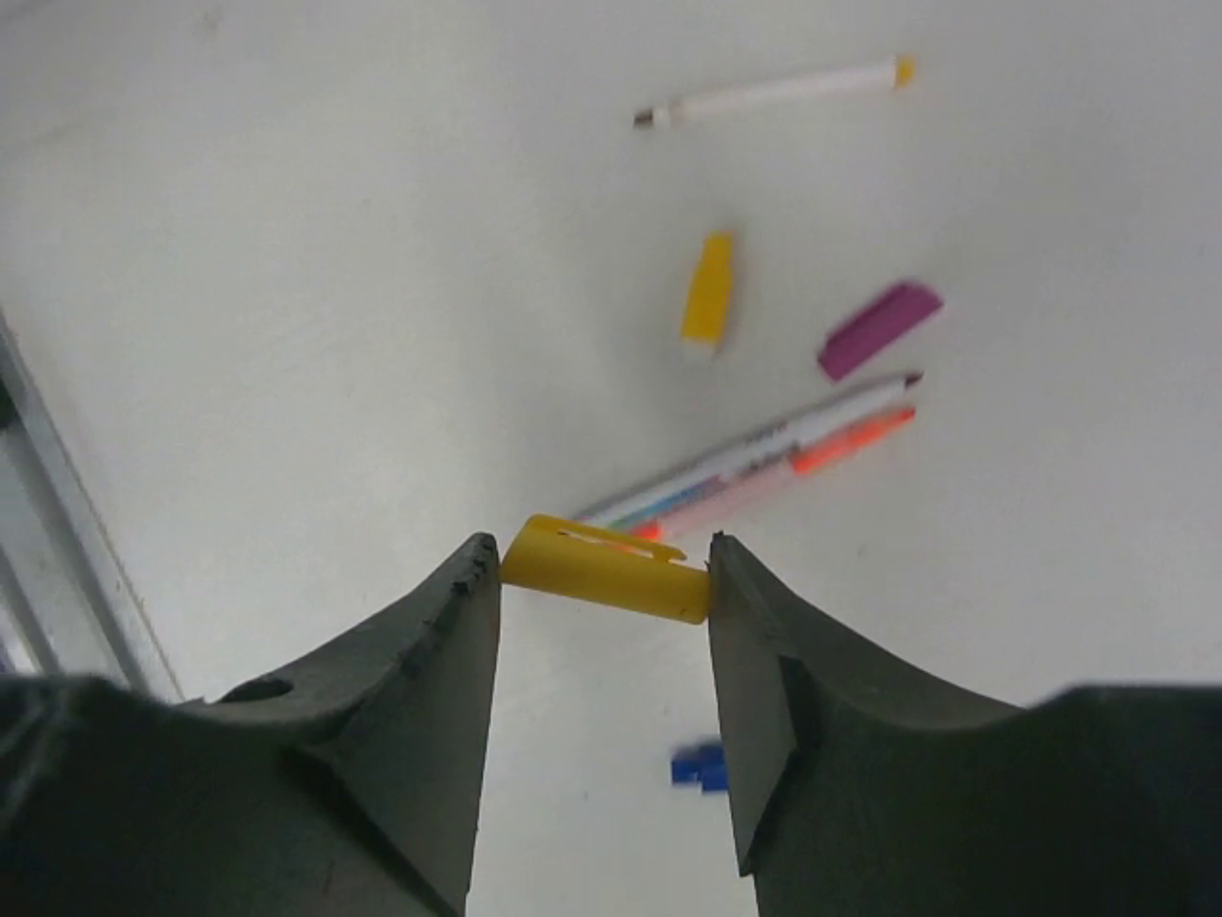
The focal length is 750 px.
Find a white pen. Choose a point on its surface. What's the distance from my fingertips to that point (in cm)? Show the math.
Where the fingertips would meet: at (606, 552), depth ≈ 14.9 cm
White pen: at (888, 75), depth ≈ 23.2 cm
Forward = object depth − fingertip depth = 23.2 − 14.9 = 8.3 cm
Right of the fingertips ≈ 8.8 cm
Down from the fingertips ≈ -14.0 cm
Distance = √(forward² + right² + down²) = √(8.3² + 8.8² + (-14.0)²) = 18.5 cm
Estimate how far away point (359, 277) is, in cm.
25.3
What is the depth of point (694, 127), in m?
0.241
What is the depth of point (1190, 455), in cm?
24.6
